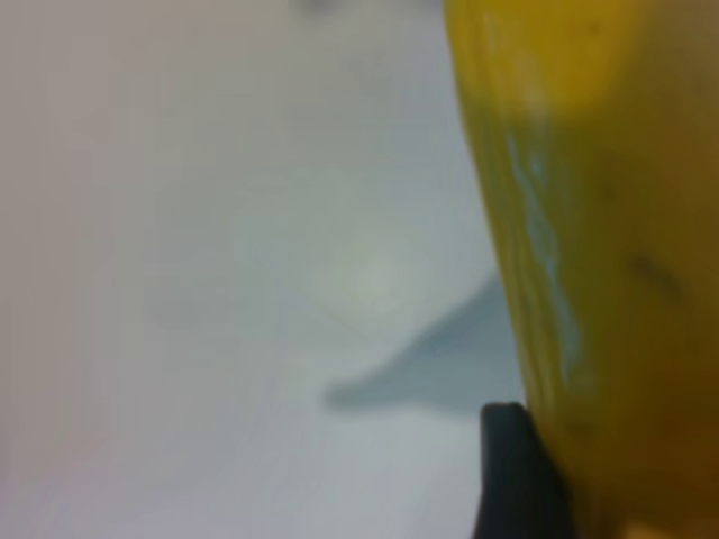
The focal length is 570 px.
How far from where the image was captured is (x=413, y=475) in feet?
0.738

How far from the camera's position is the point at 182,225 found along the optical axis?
199 mm

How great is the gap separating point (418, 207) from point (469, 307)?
1.58 inches

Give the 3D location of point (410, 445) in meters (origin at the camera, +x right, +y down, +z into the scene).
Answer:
(0.018, 0.072, 0.221)

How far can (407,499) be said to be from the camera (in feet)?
0.751

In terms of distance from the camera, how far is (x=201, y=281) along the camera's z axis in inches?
8.10

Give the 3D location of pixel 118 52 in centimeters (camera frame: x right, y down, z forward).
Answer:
(-7.6, -6.4, 18.1)

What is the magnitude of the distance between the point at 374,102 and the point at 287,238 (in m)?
0.054

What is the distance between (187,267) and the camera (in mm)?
204

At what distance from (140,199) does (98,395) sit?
8.4 cm

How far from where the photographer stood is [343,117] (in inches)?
7.18

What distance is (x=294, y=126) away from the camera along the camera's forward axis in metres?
0.185

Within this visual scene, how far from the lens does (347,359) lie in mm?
211

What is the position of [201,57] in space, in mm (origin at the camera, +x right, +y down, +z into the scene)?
(-50, -62, 179)

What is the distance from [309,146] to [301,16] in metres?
0.039

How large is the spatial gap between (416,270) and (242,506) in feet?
0.412

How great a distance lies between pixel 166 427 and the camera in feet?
0.749

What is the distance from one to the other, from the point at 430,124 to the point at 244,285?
0.280ft
